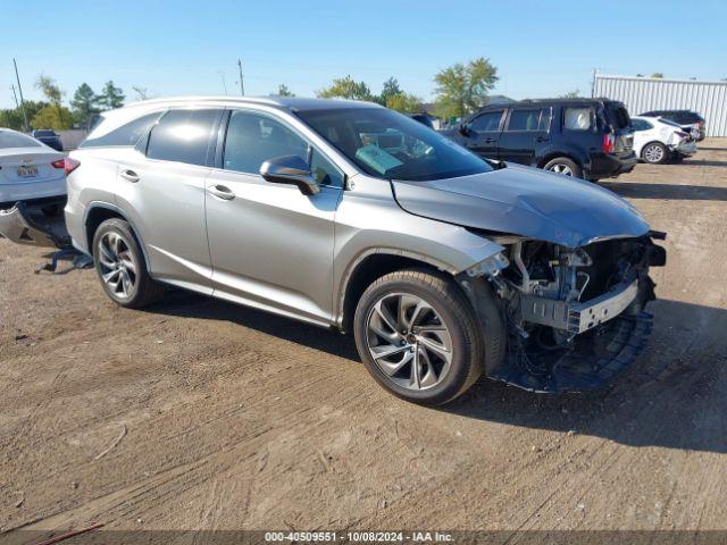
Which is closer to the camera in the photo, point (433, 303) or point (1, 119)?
point (433, 303)

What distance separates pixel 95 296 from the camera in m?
5.85

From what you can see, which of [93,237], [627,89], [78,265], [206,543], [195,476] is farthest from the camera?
[627,89]

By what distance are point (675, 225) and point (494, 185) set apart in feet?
21.1

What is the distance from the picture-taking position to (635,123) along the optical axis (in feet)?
60.9

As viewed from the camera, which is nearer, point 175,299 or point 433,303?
point 433,303

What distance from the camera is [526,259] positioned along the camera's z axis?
3451 mm

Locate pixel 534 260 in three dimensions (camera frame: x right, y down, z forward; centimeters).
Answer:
(102, -7, 350)

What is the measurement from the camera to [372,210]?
140 inches

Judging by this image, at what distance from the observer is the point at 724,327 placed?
4.78 meters

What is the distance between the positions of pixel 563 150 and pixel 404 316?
8812mm

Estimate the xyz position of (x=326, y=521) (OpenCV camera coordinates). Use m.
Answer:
(-0.17, 1.13, 2.66)

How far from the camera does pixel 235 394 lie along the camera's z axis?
383 cm

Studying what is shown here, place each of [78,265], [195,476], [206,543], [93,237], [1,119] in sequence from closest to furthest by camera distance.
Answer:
1. [206,543]
2. [195,476]
3. [93,237]
4. [78,265]
5. [1,119]

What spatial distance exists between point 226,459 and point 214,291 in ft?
5.61

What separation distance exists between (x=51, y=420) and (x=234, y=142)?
88.6 inches

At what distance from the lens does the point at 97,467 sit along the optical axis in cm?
309

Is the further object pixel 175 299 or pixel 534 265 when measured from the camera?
pixel 175 299

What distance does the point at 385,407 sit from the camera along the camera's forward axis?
3625 mm

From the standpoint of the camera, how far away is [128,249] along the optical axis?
16.8ft

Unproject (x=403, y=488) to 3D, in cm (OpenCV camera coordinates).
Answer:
(20, 106, 287)

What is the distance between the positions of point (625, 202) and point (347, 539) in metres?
2.99

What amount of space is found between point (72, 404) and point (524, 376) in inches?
111
